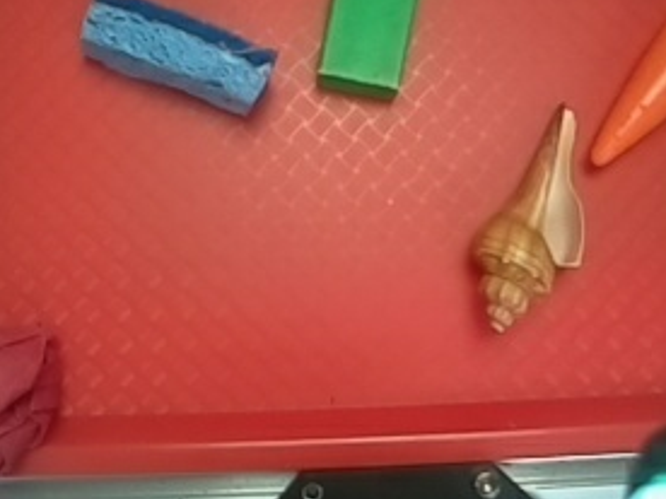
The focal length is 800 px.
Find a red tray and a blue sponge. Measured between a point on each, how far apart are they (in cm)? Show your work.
Red tray: at (90, 225), depth ≈ 29.4 cm
Blue sponge: at (177, 51), depth ≈ 27.9 cm
Offset across the image ≈ 7.0 cm
Depth offset = 29.4 − 27.9 = 1.5 cm
Distance = √(offset across the image² + depth offset²) = √(7.0² + 1.5²) = 7.2 cm
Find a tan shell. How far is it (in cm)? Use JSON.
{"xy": [536, 225], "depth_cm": 27.4}
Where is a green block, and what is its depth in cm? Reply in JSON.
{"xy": [375, 3], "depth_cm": 28.6}
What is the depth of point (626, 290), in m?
0.295
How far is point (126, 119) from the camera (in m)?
0.297
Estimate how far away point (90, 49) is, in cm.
28.6
